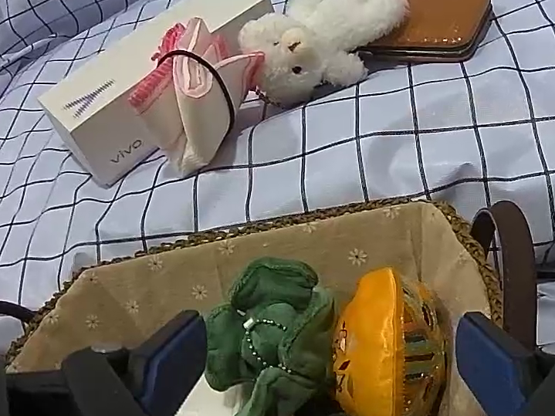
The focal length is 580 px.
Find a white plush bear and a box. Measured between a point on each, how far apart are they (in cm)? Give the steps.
White plush bear: pixel (309, 43), depth ~ 35.3 cm
Box: pixel (89, 109), depth ~ 36.5 cm
Gap in the image plane ~ 15.5 cm
Depth gap = 36.5 - 35.3 = 1.2 cm
Straight-line distance = sqrt(gap in the image plane**2 + depth gap**2) = sqrt(15.5**2 + 1.2**2) = 15.5 cm
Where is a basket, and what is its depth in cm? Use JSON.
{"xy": [120, 301], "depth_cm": 33.4}
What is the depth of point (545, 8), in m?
0.381
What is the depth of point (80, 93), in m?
0.389
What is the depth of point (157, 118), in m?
0.329
